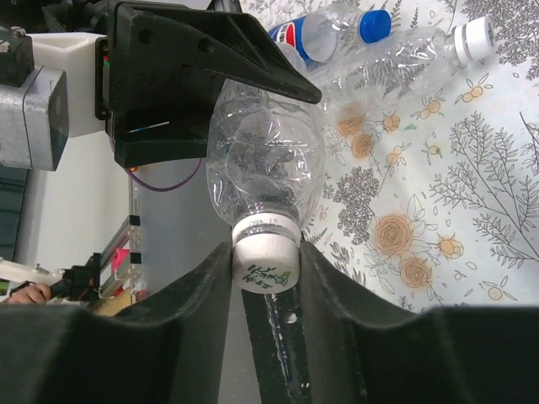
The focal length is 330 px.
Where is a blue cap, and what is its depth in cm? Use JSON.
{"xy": [375, 24], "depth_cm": 32.8}
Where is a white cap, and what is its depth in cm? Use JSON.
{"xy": [474, 37], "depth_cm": 24.9}
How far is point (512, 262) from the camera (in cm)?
24.5
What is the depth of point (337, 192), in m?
0.383
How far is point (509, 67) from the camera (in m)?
0.267
